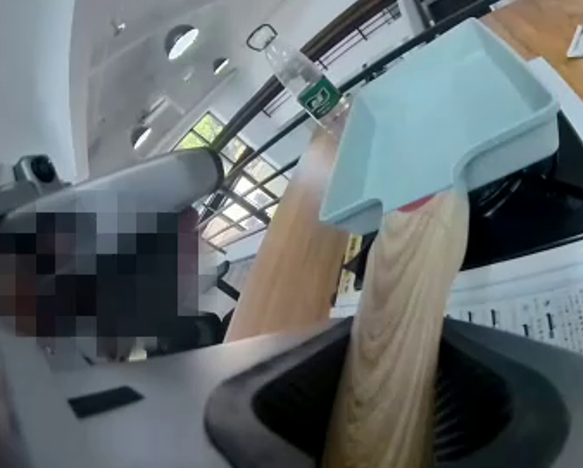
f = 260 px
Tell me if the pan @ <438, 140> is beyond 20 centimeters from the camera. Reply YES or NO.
NO.

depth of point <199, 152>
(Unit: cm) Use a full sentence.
Point <199, 152> appears at a camera distance of 11.9 centimeters.

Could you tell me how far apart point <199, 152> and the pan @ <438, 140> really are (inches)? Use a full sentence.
The segment joining point <199, 152> and the pan @ <438, 140> has a length of 5.9 inches.

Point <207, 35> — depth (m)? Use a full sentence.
Measured from the camera, point <207, 35> is 4.625 meters away.

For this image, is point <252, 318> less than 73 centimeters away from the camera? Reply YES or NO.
YES.

